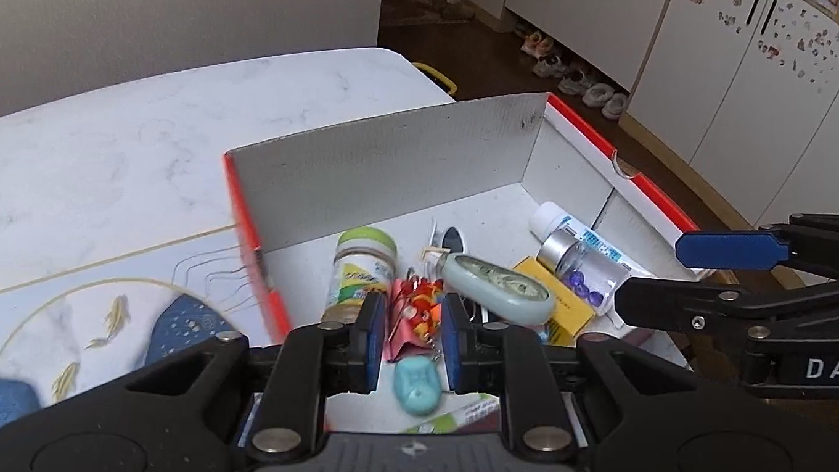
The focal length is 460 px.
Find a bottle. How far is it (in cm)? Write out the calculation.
Position in the image: (364, 265)
Edge pixels: (333, 271), (391, 282)
Size in the image = sqrt((391 - 333)^2 + (282 - 271)^2) = 59 px
Physical size ≈ 4.0 cm
Distance = focal length * physical size / size in the image = 460 * 4.0 / 59 = 31.2 cm
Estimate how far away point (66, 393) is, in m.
0.23
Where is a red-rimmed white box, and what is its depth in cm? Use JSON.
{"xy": [477, 165], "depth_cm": 41.0}
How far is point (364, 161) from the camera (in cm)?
34.4
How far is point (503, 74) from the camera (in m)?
2.27
